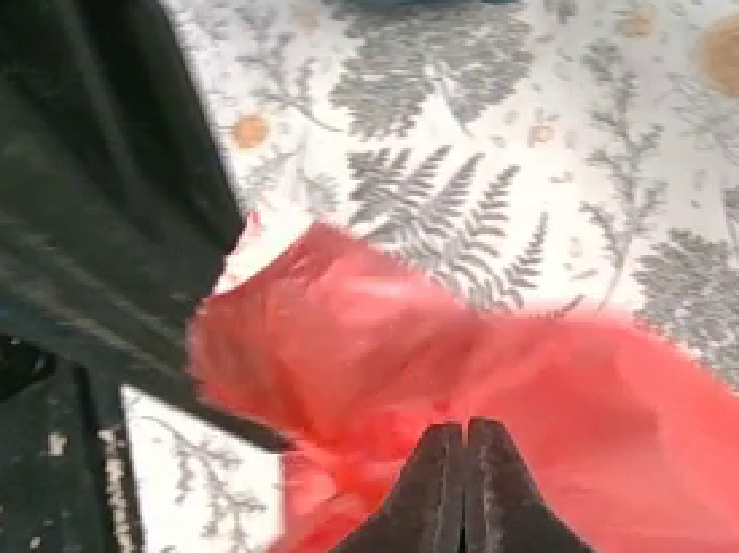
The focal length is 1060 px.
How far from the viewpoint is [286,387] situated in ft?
0.477

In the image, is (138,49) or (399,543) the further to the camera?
(138,49)

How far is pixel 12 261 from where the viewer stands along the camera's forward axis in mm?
138

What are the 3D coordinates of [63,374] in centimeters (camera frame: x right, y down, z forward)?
(-15.8, 5.2, 56.7)

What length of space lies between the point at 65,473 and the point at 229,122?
19.8 centimetres

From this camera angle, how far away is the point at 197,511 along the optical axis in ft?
1.621

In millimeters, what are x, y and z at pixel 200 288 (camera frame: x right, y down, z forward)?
(-22, 2, 144)

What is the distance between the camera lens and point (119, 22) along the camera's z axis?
174 mm

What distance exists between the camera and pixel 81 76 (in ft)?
0.505

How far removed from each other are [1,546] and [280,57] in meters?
0.287

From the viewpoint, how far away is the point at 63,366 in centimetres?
56.9

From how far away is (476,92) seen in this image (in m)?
0.500

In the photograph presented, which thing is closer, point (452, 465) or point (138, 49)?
point (452, 465)

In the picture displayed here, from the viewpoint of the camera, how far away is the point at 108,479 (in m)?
0.532

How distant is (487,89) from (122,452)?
9.92 inches

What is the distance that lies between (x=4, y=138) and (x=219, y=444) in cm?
38.3

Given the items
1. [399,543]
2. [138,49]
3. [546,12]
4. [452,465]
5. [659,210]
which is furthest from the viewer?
[546,12]

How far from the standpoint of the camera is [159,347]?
145 millimetres

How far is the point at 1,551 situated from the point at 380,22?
1.073ft

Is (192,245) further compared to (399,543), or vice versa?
(192,245)

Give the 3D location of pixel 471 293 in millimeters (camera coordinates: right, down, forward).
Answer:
(46, 8, 465)

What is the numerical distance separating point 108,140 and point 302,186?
14.90 inches

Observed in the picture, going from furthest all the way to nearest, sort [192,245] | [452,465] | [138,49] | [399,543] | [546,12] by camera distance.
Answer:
[546,12] > [138,49] > [192,245] > [452,465] > [399,543]
